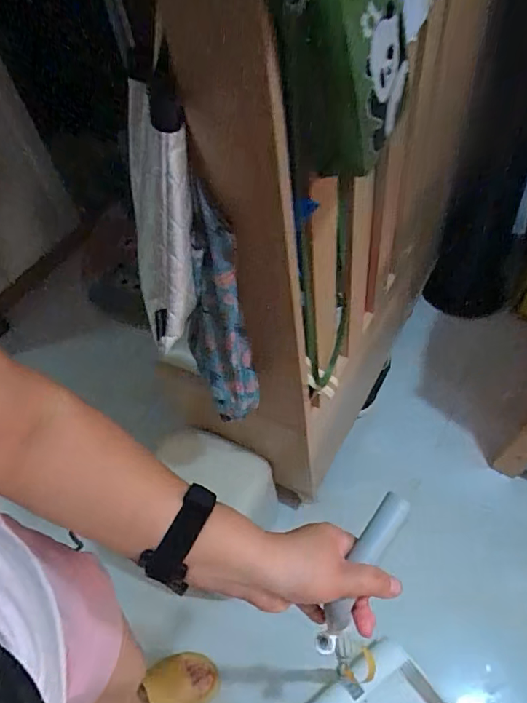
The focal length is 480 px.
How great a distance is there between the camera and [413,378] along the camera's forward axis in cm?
153.9

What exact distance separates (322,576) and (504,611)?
3.528 feet

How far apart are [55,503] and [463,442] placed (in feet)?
3.975

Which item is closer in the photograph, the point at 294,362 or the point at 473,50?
the point at 294,362

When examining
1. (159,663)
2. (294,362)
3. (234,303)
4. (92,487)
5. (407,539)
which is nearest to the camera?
(92,487)

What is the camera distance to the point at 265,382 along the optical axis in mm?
791

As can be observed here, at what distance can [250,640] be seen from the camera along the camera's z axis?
1.077m

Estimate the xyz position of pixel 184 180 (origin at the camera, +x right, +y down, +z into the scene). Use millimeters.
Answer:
(-79, -171, 482)

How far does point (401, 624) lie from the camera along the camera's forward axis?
127.3 cm

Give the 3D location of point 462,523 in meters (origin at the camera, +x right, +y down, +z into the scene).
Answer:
(0.524, 0.453, 1.270)

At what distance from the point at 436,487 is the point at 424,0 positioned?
109.8 cm

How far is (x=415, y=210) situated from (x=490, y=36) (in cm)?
38.0

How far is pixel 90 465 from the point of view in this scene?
32.8 centimetres

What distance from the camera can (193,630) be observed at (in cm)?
110.5

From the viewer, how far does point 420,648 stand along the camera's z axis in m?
1.226

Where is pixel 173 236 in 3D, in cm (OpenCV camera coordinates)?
(-9.3, -11.9, 49.8)

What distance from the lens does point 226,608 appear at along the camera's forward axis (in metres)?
1.120

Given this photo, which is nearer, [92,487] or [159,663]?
[92,487]

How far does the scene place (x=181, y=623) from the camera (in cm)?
111.4

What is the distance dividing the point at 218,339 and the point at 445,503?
946mm

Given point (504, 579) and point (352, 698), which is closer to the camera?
point (352, 698)

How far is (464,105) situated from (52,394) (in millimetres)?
1330

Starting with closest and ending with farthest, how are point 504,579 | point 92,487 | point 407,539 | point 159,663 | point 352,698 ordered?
point 92,487 < point 352,698 < point 159,663 < point 504,579 < point 407,539
